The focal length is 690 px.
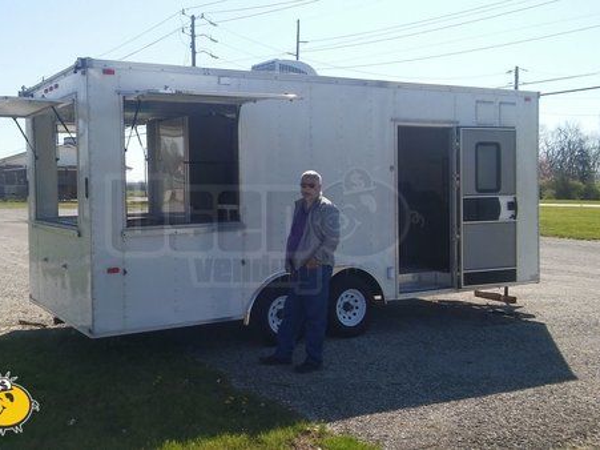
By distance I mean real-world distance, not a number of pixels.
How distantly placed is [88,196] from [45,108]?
1.44 m

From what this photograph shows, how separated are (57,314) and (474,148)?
4972 mm

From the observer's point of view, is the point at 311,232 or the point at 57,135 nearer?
the point at 311,232

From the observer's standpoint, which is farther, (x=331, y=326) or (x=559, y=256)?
(x=559, y=256)

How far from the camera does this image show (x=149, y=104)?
6.88 metres

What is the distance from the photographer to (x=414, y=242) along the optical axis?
9365 millimetres

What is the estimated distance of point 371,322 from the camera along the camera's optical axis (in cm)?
830

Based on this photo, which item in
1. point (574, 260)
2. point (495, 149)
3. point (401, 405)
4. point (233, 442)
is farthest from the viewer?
point (574, 260)

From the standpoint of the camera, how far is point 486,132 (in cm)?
821

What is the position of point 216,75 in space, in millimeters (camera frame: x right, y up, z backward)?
(-806, 1438, -6577)

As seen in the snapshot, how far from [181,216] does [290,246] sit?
1616 millimetres

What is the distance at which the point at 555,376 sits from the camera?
245 inches

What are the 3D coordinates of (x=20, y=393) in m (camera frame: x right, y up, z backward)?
(-2.18, -1.32, -5.27)

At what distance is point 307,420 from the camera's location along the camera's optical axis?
195 inches

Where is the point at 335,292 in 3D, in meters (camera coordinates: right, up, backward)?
(0.38, -0.72, -7.37)

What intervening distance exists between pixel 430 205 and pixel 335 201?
2.34m

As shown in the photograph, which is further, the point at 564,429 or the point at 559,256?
the point at 559,256

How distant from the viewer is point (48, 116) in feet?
23.7

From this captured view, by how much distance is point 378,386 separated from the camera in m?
5.83

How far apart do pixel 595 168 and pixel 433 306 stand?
239 feet

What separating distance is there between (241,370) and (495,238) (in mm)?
3726

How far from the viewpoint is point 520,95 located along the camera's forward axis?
8.60m

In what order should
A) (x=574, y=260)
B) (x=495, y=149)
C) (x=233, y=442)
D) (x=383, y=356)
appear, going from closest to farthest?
(x=233, y=442), (x=383, y=356), (x=495, y=149), (x=574, y=260)
